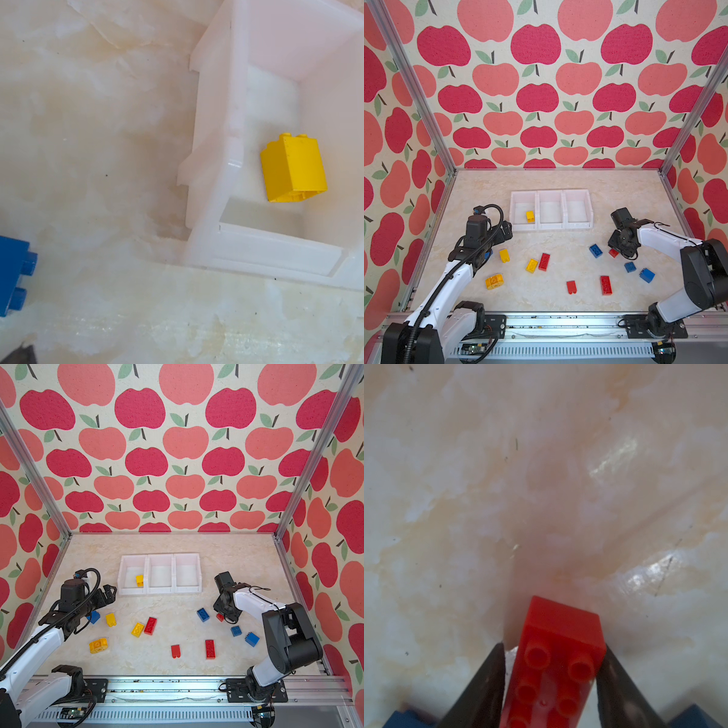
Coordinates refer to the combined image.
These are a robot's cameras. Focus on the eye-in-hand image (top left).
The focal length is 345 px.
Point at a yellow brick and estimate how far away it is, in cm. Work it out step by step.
Location: (293, 169)
Endpoints: (262, 172), (322, 162)
Size in pixels = sqrt((322 - 262)^2 + (172 - 162)^2) = 61 px
Physical size ≈ 4.4 cm
Distance from the camera = focal length * physical size / size in pixels = 345 * 4.4 / 61 = 24.9 cm
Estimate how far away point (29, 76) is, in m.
0.221
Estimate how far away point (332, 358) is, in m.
0.250
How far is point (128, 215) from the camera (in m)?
0.220
